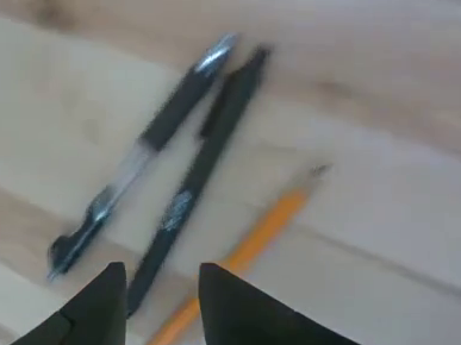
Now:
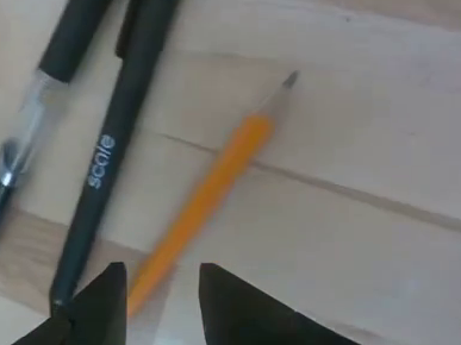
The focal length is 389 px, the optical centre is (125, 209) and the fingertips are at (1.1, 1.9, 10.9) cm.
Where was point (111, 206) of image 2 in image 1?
[179, 243]
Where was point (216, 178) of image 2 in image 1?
[261, 233]
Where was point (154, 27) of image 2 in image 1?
[228, 123]
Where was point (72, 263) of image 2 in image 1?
[141, 285]
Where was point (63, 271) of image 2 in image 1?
[133, 291]
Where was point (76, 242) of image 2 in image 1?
[147, 268]
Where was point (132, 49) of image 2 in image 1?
[212, 134]
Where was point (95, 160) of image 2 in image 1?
[173, 208]
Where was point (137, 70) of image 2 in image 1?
[212, 149]
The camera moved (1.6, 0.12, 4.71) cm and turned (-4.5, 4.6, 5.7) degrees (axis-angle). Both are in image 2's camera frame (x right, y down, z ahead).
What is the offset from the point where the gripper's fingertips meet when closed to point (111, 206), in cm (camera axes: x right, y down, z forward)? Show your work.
Match in image 1: (179, 243)
Lens distortion: small
With the camera's turn undone = (179, 243) rotated by (4.5, -4.6, -5.7) degrees = (149, 208)
Disparity in x = 149 - 111 = 38 px
Pixels from centre = 149 - 125 = 24 px
Depth = (focal length × move right - pixels from centre × move ahead) / disparity = (389 × 1.6 - 24 × 4.71) / 38 = (622.4 - 113.04) / 38 = 509.36 / 38 = 13.4 cm
Right of the camera = (x - centre x) × depth / focal length = (111 - 125) × 13.4 / 389 = -0.5 cm
Down from the camera = (y - centre y) × depth / focal length = (206 - 209) × 13.4 / 389 = -0.1 cm
From the fingertips = (right, down, depth) - fingertips = (-0.5, -0.1, 13.4) - (1.1, 1.9, 10.9) = (-1.6, -2.0, 2.5) cm
If I closed now, would that point be between the fingertips? no
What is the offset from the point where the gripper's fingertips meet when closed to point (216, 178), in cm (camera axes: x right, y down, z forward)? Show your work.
Match in image 1: (261, 233)
Lens distortion: small
With the camera's turn undone = (261, 233) rotated by (4.5, -4.6, -5.7) degrees = (227, 190)
Disparity in y = 190 - 178 = 12 px
Pixels from centre = 190 - 209 = -19 px
Depth = (focal length × move down - pixels from centre × move ahead) / disparity = (389 × 0.12 - (-19) × 4.71) / 12 = (46.68 - (-89.49)) / 12 = 136.17 / 12 = 11.3 cm
Right of the camera = (x - centre x) × depth / focal length = (216 - 125) × 11.3 / 389 = 2.6 cm
Down from the camera = (y - centre y) × depth / focal length = (178 - 209) × 11.3 / 389 = -0.9 cm
From the fingertips = (right, down, depth) - fingertips = (2.6, -0.9, 11.3) - (1.1, 1.9, 10.9) = (1.5, -2.8, 0.4) cm
If I closed now, would that point be between the fingertips? no
